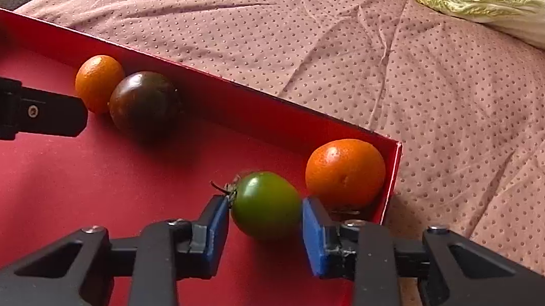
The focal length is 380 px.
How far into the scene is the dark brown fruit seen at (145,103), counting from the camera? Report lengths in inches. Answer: It's roughly 7.7 inches from the lens.
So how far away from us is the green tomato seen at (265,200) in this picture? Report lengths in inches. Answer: Roughly 5.6 inches from the viewpoint.
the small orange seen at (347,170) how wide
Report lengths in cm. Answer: Somewhere near 3.7 centimeters.
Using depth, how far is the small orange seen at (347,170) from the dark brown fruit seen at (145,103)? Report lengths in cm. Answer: About 10.9 centimeters apart.
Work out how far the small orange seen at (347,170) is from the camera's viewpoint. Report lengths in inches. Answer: About 6.6 inches.
